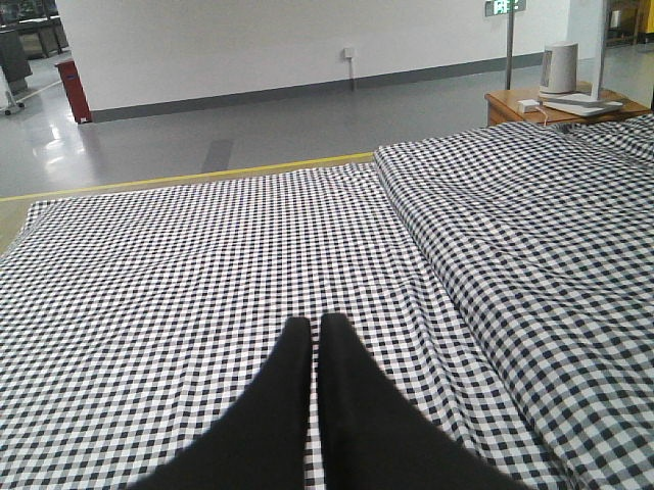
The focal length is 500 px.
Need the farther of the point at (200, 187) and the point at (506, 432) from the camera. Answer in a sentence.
Comparing how far the point at (200, 187) and the point at (506, 432) are from the camera, the farther is the point at (200, 187).
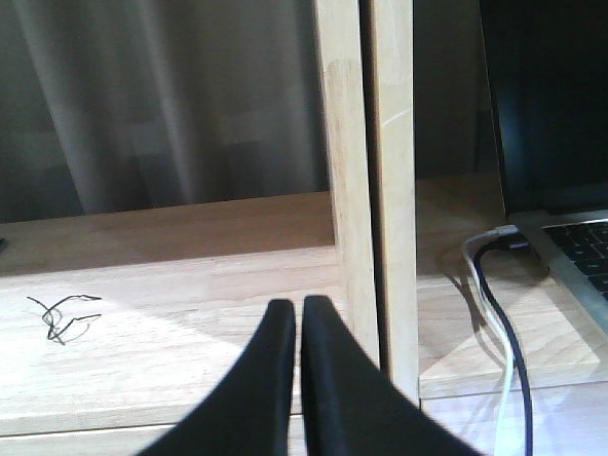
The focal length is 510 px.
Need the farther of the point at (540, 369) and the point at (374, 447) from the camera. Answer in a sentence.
Comparing how far the point at (540, 369) and the point at (374, 447) are from the camera, the farther is the point at (540, 369).
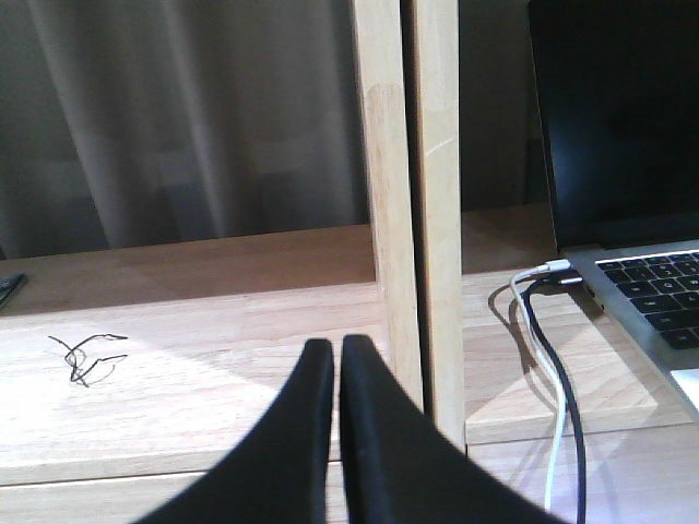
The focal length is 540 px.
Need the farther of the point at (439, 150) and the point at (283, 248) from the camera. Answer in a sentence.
Comparing how far the point at (439, 150) and the point at (283, 248) are from the camera, the farther is the point at (283, 248).
